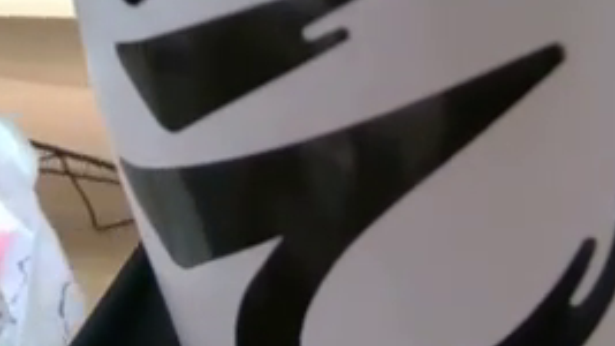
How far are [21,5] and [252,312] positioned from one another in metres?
0.49

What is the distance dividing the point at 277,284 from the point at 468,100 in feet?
0.08

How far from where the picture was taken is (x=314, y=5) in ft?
0.18

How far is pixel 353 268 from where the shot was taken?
0.205 feet

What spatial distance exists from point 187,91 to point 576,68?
0.03m

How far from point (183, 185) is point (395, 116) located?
0.80 inches

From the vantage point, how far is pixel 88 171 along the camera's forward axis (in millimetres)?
644

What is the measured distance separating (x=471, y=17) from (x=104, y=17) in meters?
0.03

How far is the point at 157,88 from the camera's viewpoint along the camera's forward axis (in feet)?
0.20

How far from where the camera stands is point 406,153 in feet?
0.19

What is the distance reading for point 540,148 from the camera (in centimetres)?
5.5

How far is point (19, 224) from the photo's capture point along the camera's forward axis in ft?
1.29

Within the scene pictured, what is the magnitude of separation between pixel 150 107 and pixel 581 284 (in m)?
0.04

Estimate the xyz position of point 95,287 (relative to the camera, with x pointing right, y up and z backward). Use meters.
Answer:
(-0.136, -0.075, -0.501)

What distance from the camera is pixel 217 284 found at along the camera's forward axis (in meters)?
0.07

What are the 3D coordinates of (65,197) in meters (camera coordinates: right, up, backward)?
(-0.189, -0.020, -0.614)

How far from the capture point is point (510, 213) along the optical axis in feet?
0.19

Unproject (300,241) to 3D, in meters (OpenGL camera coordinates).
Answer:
(0.000, -0.006, -0.063)
